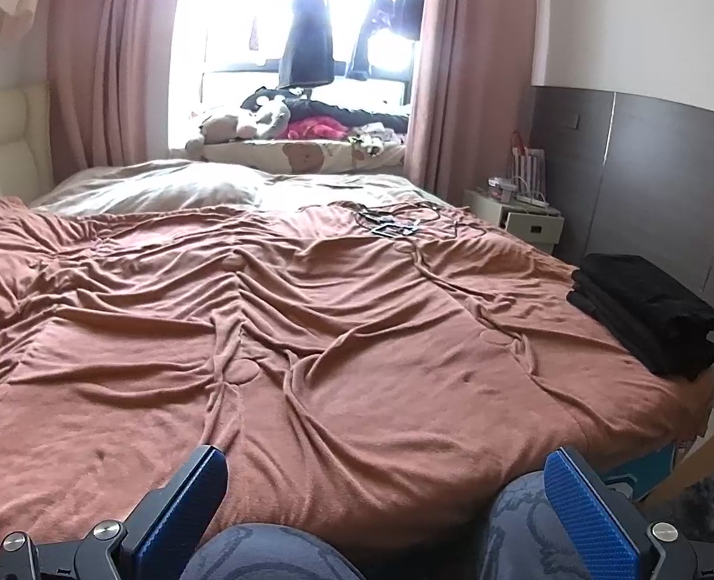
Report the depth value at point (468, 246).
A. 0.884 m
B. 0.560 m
A.
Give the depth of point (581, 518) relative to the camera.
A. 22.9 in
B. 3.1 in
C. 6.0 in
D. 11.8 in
B.
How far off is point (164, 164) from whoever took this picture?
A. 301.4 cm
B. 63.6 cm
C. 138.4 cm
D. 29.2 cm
C.
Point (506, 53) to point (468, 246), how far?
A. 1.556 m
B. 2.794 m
A.
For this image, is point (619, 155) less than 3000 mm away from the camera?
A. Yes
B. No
A.
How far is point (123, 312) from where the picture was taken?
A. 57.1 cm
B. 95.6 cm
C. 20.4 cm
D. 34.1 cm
A.
